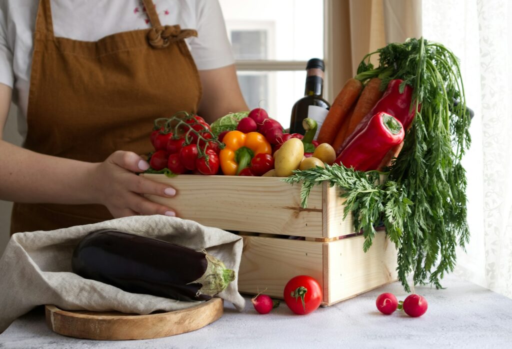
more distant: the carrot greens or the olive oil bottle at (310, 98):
olive oil bottle
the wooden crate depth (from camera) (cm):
126
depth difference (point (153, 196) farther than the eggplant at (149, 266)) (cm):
28
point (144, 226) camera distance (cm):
122
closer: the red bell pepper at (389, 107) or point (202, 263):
point (202, 263)
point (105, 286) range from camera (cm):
113
